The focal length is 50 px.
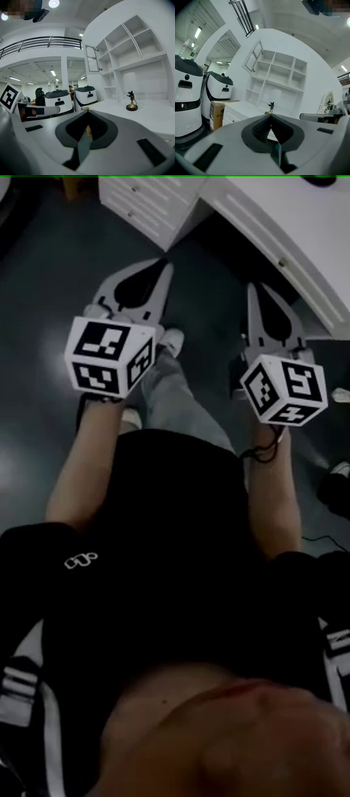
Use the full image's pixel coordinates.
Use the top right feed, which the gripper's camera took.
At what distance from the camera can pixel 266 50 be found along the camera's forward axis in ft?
3.196

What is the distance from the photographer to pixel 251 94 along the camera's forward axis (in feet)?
3.776

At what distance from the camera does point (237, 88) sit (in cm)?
130.8

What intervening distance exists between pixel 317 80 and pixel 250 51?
5.110 feet

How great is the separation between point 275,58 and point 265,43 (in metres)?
0.775

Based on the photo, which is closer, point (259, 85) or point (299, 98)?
point (299, 98)

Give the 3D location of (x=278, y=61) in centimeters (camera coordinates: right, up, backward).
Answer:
(36.8, 64.3, -111.7)

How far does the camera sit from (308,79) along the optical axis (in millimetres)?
896

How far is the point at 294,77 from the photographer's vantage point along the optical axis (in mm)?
987

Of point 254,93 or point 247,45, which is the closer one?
point 254,93

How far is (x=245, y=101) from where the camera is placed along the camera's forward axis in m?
1.014

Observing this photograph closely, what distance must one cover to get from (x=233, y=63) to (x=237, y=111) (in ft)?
5.172

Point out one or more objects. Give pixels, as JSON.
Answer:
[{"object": "table lamp", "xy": [270, 106]}]

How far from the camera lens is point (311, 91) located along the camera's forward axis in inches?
33.22

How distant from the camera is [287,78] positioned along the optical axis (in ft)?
3.304

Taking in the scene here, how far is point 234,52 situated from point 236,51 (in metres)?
0.284

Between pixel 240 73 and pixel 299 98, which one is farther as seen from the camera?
pixel 240 73

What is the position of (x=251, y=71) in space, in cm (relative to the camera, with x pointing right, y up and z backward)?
(-19.6, 28.9, -90.3)
